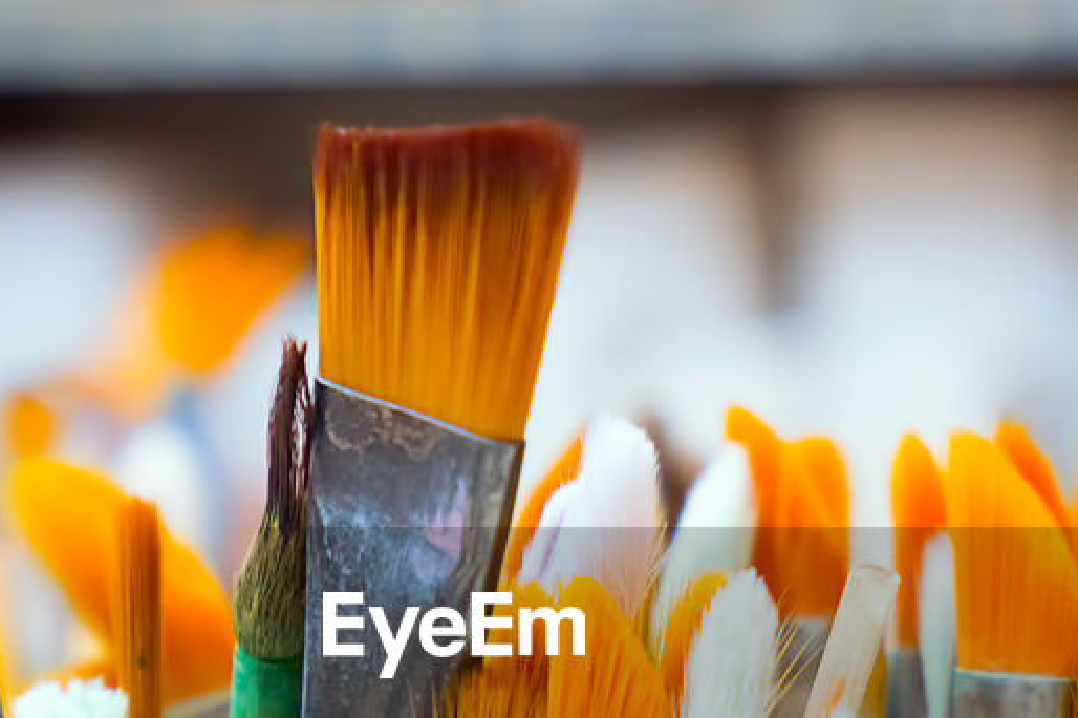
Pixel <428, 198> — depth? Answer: 9.8in.
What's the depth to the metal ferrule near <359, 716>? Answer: 10.1in.
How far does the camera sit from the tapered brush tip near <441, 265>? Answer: 9.8in.
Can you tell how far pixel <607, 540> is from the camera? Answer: 10.4in.
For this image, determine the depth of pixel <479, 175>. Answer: 9.9in.
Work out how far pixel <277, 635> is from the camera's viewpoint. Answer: 10.4in.
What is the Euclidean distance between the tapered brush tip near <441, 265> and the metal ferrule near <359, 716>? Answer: 1.8in.
